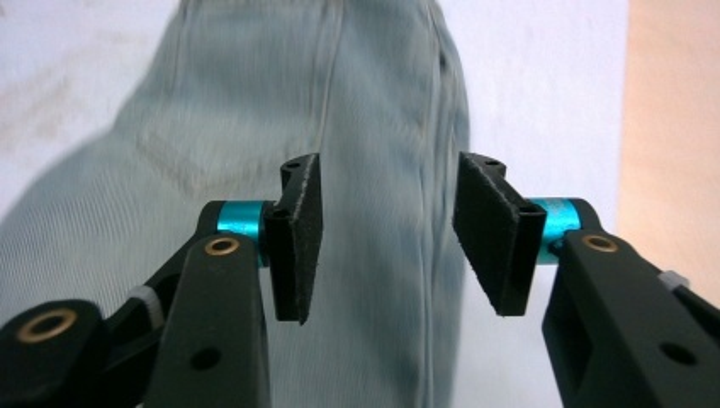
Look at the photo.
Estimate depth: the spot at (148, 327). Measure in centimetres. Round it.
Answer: 7
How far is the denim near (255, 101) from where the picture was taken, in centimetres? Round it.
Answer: 21
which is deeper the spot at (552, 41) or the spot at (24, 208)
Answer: spot at (552, 41)
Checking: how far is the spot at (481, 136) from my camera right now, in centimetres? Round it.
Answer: 21
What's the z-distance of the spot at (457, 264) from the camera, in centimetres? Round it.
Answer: 16
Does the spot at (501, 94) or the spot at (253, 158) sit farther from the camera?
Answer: spot at (501, 94)
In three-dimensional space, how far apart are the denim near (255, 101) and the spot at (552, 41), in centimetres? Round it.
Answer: 21
